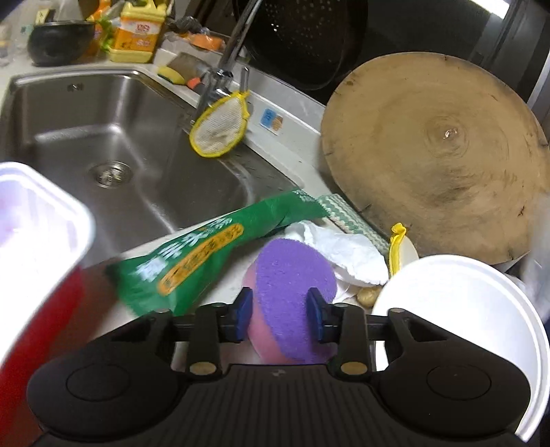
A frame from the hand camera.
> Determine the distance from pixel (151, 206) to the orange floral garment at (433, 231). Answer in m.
The camera can't see the orange floral garment from here.
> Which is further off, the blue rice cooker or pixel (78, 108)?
No blue rice cooker in view, so I can't say.
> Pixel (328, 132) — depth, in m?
In this image, the depth of pixel (328, 132) is roughly 0.384 metres.
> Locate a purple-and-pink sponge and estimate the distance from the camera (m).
(292, 299), 0.142 metres
